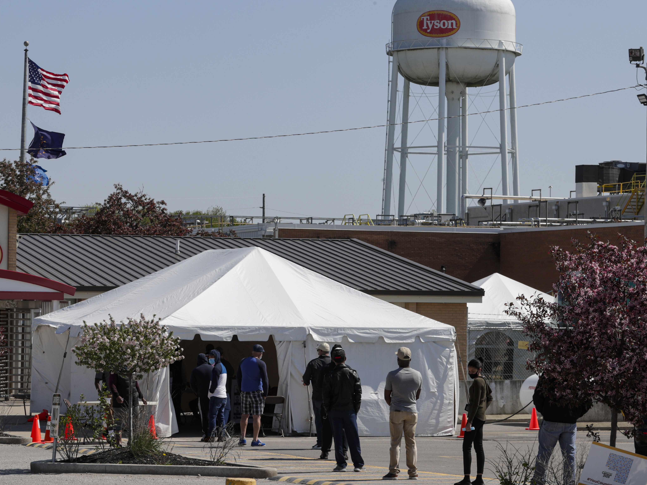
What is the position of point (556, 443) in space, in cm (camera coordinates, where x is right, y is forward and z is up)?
(260, 1177, -225)

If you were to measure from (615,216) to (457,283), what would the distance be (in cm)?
2356

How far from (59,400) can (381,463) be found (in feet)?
16.2

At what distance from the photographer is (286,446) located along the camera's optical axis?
18.0 meters

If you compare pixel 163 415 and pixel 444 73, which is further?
pixel 444 73

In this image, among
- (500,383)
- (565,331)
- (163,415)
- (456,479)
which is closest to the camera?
(565,331)

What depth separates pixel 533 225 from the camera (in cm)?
5082

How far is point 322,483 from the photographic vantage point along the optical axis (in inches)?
520

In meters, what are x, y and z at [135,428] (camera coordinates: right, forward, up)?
(-2.59, 14.39, -2.57)

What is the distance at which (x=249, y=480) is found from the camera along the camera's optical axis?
376 inches

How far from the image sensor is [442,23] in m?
50.4

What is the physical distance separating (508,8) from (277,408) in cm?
3641

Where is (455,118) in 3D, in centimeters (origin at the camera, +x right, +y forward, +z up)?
(675, 5371, 639)

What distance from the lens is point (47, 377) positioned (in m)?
23.1

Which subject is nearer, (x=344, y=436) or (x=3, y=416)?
(x=344, y=436)

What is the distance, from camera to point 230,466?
1387cm

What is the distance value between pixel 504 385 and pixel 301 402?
30.2ft

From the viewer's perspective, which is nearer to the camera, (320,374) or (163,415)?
(320,374)

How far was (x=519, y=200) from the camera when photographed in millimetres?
63554

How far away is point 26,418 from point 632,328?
1499 centimetres

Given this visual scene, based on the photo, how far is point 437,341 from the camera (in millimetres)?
20765

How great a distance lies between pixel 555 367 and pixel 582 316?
595 millimetres

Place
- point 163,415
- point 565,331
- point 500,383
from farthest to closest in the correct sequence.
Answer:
point 500,383 → point 163,415 → point 565,331
